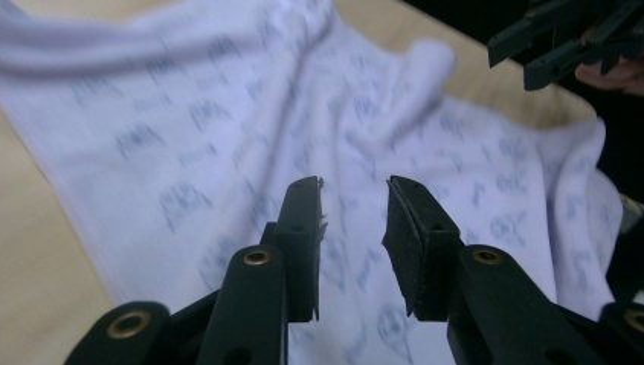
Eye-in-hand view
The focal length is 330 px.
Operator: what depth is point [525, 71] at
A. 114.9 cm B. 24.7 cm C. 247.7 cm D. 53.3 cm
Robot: B. 24.7 cm
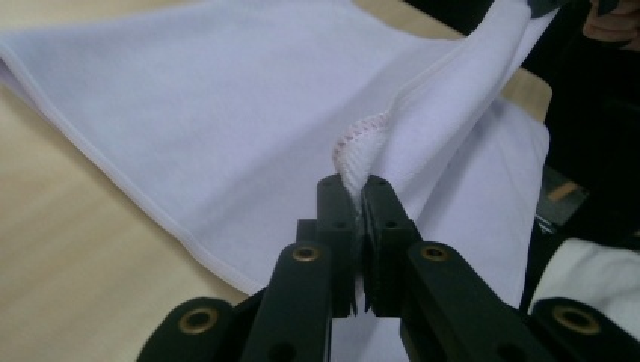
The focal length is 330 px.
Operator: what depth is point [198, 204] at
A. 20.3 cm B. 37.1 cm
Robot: A. 20.3 cm
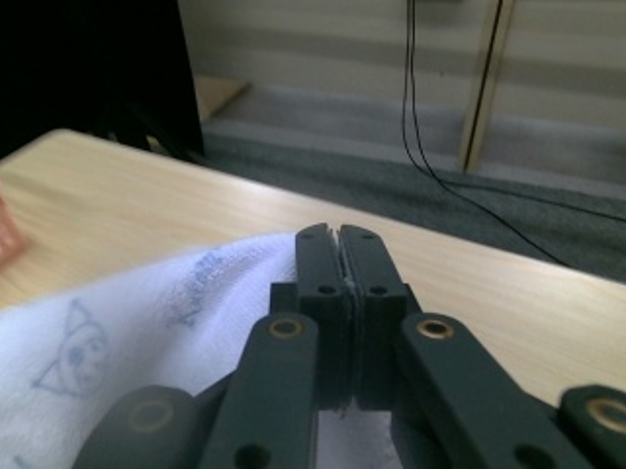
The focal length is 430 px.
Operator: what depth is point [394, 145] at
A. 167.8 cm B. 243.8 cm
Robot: A. 167.8 cm
